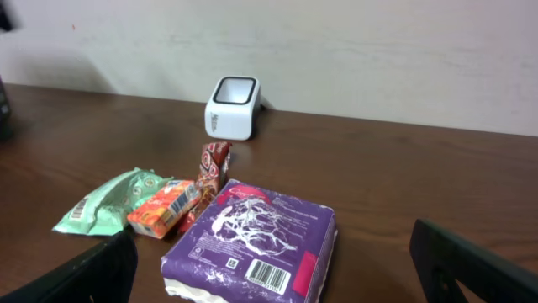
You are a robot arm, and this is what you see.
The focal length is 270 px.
Which of the purple pack or the white barcode scanner could the wrist camera touch with a shorter straight move?
(1) the purple pack (2) the white barcode scanner
Answer: 1
Rotating the picture 90 degrees counterclockwise, which would sit farther right, the white barcode scanner or the purple pack?
(1) the white barcode scanner (2) the purple pack
Answer: 2
Suppose the lens is sharp at the distance of the white barcode scanner. Is the purple pack blurry from being behind the focus or in front of the focus?
(1) in front of the focus (2) behind the focus
Answer: 1
